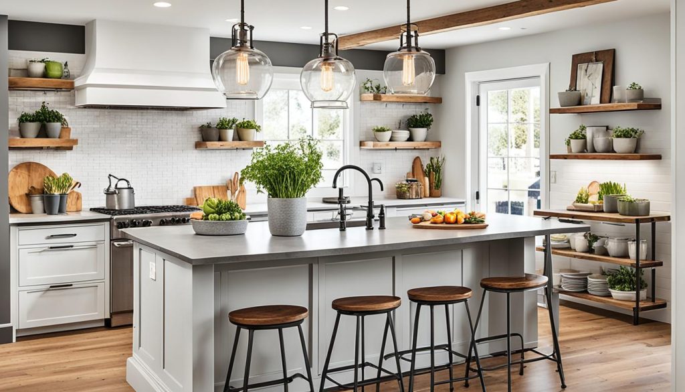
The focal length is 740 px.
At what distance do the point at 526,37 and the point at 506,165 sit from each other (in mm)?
1334

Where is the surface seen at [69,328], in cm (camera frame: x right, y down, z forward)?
(-227, 110, 612)

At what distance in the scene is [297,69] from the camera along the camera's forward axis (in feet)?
25.1

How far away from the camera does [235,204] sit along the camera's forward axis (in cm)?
471

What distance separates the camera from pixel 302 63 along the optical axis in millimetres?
7641

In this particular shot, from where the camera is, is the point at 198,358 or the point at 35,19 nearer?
the point at 198,358

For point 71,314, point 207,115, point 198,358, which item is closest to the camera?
point 198,358

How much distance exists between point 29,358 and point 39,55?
8.74ft

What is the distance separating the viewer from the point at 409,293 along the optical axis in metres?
4.28

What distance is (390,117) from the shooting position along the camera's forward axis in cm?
840

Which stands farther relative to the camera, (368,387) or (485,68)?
(485,68)

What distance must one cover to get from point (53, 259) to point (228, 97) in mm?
3004

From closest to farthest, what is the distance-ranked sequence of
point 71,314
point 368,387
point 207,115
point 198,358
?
point 198,358, point 368,387, point 71,314, point 207,115

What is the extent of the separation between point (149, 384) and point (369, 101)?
4.53 metres

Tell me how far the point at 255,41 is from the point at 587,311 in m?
4.11

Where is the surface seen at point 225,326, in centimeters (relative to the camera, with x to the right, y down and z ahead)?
(-65, 73, 410)

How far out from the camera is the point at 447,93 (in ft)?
27.5

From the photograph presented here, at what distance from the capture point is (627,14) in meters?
6.19

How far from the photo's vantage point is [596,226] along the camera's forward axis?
680 centimetres

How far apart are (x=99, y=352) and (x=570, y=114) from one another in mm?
4629

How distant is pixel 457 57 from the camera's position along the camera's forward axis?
8188 millimetres

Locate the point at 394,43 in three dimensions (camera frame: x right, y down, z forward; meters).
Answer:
(0.54, -1.58, 7.65)

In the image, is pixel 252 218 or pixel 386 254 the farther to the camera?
pixel 252 218
